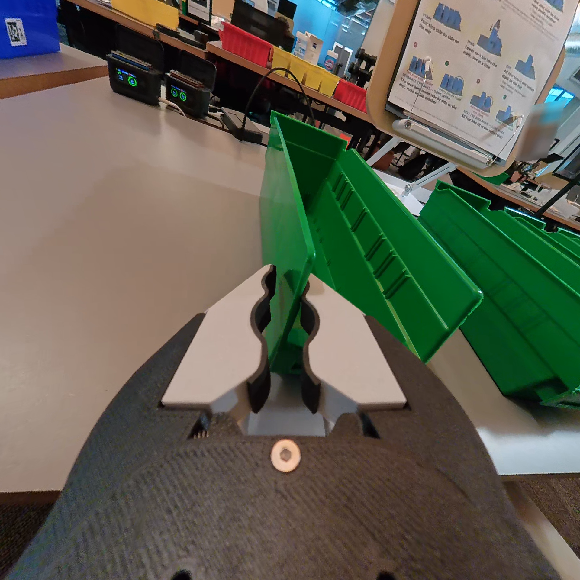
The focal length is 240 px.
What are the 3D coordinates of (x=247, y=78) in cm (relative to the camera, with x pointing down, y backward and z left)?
(-132.2, -152.3, 26.6)

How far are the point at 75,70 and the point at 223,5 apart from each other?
3.483 meters

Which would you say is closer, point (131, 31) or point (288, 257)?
point (288, 257)

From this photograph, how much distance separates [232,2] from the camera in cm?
260.1

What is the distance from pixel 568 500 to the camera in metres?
1.014

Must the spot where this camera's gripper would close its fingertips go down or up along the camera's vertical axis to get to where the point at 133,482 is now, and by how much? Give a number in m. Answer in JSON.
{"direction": "down", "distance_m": 0.051}

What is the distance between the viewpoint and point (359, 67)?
1.786m

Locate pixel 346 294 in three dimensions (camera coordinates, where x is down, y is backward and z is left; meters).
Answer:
(0.004, -0.233, -0.054)

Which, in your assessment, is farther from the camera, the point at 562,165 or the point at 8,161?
the point at 562,165

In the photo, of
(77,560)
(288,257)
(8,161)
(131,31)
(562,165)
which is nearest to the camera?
(77,560)

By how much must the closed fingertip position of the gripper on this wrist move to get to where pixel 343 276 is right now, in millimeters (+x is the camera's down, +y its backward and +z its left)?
(1, -92, -54)

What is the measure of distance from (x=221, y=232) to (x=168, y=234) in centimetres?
5.3

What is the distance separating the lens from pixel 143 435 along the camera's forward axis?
0.187 ft

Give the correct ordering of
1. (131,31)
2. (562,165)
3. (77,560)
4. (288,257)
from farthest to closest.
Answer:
(562,165) → (131,31) → (288,257) → (77,560)

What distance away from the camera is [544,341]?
0.209 metres

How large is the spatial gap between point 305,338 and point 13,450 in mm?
139

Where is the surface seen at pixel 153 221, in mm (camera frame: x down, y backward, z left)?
(-67, -238, 134)

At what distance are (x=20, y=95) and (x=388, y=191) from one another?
477 millimetres

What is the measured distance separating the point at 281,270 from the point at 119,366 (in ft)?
0.360

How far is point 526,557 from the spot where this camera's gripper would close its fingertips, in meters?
0.133

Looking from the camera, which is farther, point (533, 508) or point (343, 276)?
point (533, 508)

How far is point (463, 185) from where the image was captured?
7.954 feet

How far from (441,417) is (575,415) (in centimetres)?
33.7

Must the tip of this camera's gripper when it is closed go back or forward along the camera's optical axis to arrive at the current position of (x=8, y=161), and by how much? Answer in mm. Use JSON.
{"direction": "forward", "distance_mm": 73}

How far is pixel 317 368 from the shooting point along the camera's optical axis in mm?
73

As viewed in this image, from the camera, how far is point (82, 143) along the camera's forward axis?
289mm

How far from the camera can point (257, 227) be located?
0.967 ft
